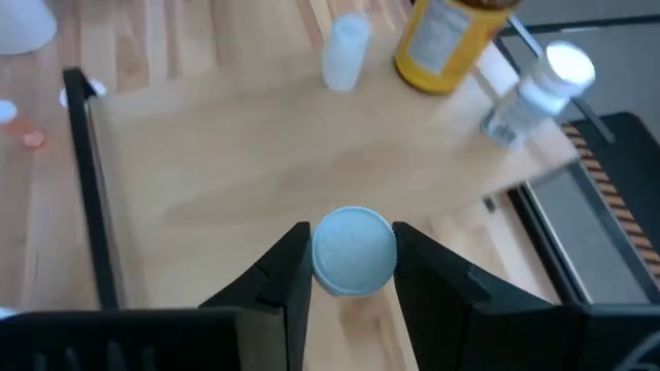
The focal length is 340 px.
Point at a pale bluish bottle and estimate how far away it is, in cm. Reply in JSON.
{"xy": [354, 250], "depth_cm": 10.0}
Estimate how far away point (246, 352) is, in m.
0.040
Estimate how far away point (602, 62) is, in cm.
189.8
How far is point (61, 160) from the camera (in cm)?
40.0
